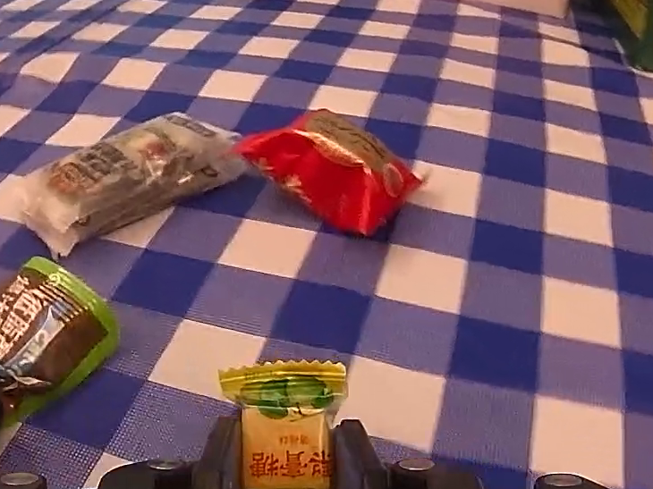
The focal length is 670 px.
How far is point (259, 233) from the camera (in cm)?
24.2
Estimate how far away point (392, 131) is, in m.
0.290
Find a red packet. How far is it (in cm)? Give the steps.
Position in the image: (331, 163)
Edges: (284, 127), (393, 213)
Apparent size = √((393 − 284)² + (213 − 127)²) = 139 px
Real size ≈ 4.9 cm
Distance from the camera = focal length × real size / apparent size = 670 × 4.9 / 139 = 23.6 cm
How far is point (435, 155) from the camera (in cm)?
27.7
